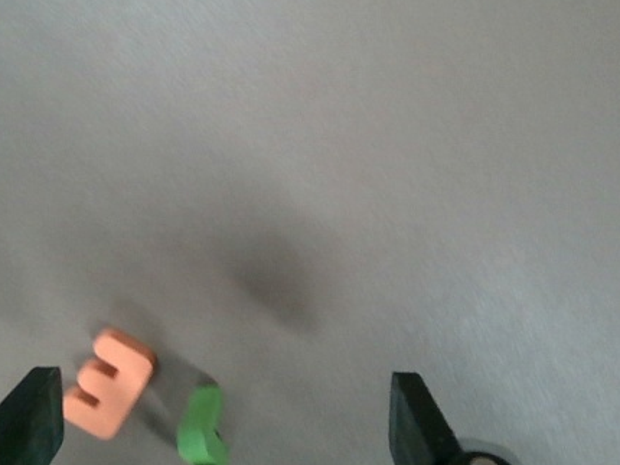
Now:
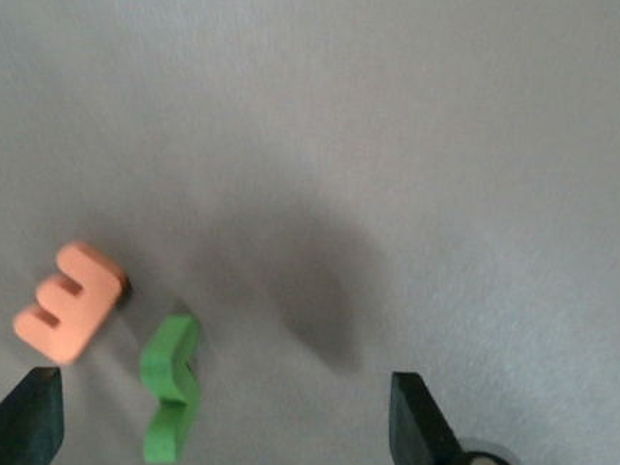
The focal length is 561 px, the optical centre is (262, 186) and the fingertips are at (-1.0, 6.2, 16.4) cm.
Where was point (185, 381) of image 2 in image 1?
[214, 446]
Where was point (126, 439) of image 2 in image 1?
out of view
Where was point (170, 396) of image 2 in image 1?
[203, 461]
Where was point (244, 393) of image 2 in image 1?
[267, 449]
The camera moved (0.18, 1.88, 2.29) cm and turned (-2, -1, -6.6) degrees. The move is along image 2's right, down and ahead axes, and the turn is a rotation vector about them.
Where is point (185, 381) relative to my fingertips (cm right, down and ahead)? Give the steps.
Match in image 1: (214, 446)
Lens distortion: small
Without the rotation = (214, 446) rotated by (2, 1, 6.6) degrees = (197, 416)
Disparity in y = 416 - 381 = 35 px
Pixels from centre = 416 - 186 = 230 px
Depth = (focal length * move down - pixels from centre * move ahead) / disparity = (561 * 1.88 - 230 * 2.29) / 35 = (1054.68 - 526.7) / 35 = 527.98 / 35 = 15.1 cm
Right of the camera = (x - centre x) * depth / focal length = (185 - 262) * 15.1 / 561 = -2.1 cm
Down from the camera = (y - centre y) * depth / focal length = (381 - 186) * 15.1 / 561 = 5.2 cm
Offset = (right, down, depth) - fingertips = (-2.1, 5.2, 15.1) - (-1.0, 6.2, 16.4) = (-1.1, -1.0, -1.3) cm
If I closed now, would that point be between the fingertips? maybe
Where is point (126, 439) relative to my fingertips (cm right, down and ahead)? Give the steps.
Match in image 1: out of view, so can't triangulate
Depth ≈ 17.2 cm
Right of the camera = (x - centre x) * depth / focal length = (126 - 262) * 17.2 / 561 = -4.2 cm
Down from the camera = (y - centre y) * depth / focal length = (439 - 186) * 17.2 / 561 = 7.8 cm
Offset = (right, down, depth) - fingertips = (-4.2, 7.8, 17.2) - (-1.0, 6.2, 16.4) = (-3.2, 1.6, 0.8) cm
If I closed now, would that point be between the fingertips? maybe
